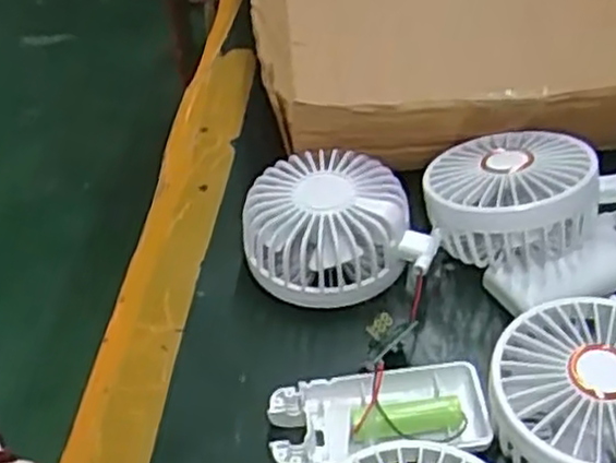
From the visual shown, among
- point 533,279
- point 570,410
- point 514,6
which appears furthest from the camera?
point 514,6

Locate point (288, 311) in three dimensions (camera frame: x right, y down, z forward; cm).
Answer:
(-1.0, 4.2, 43.1)

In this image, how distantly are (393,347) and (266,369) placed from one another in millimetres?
63

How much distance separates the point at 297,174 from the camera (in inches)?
17.32

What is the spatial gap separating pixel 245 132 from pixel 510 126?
0.173 meters

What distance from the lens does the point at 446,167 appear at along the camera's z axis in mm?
442

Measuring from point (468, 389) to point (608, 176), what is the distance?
0.139 m

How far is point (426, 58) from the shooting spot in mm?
1272

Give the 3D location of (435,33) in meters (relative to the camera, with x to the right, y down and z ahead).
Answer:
(0.193, -0.299, 1.248)

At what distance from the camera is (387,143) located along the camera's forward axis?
471mm

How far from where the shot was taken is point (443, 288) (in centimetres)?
43.7

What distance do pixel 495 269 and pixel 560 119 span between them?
0.321 ft

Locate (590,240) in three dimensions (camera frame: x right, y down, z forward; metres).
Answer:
(0.146, 0.005, 0.423)

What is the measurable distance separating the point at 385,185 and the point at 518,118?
8.8 cm

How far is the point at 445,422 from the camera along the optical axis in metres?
0.360

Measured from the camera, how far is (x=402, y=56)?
127.0 cm

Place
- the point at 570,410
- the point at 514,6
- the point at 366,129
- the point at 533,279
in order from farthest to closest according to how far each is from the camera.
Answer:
the point at 514,6 > the point at 366,129 > the point at 533,279 > the point at 570,410

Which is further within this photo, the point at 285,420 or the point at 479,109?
the point at 479,109

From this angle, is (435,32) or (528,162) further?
(435,32)

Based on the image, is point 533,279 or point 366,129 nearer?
point 533,279

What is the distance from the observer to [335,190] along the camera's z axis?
425mm

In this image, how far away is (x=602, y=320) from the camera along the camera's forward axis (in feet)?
1.205

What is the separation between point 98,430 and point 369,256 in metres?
0.156
